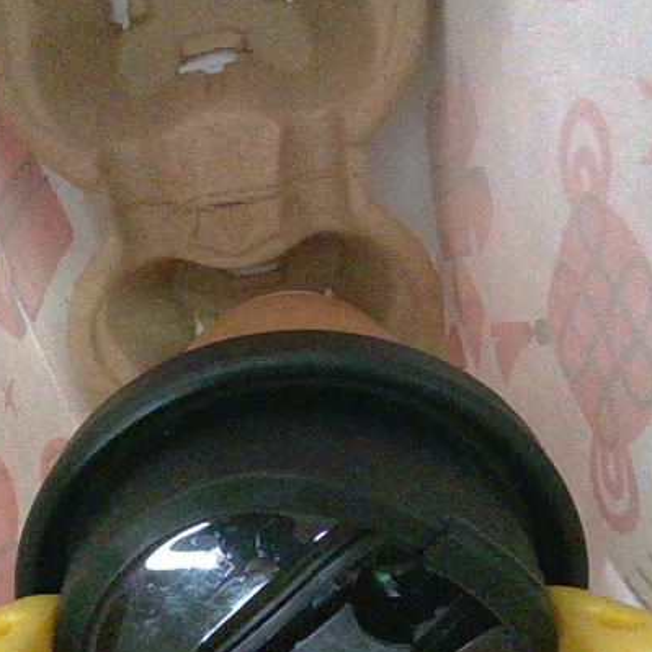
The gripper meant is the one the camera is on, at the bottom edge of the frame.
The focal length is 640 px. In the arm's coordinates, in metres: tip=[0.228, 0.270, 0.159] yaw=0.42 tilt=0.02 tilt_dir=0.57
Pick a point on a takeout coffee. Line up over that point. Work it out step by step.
Takeout coffee: pixel (303, 567)
Where the gripper would land: (301, 629)
Gap right in the picture ≈ 0.000 m
Gap up in the picture ≈ 0.021 m
Picture right, in the arm's axes = (cos(yaw), sin(yaw)) = (cos(0.42), sin(0.42)) = (0.913, 0.408)
Picture up, in the arm's axes = (-sin(yaw), cos(yaw)) = (-0.408, 0.913)
Move = gap right × picture right + gap up × picture up = 0.000 × (0.913, 0.408) + 0.021 × (-0.408, 0.913) = (-0.009, 0.019) m
Goal = tip + move = (0.228, 0.270) + (-0.009, 0.019) = (0.219, 0.289) m
Length of the move = √((-0.009)² + 0.019²) = 0.021 m
Lined up before the move (within 0.02 m)? 0.021 ≥ 0.02, so no
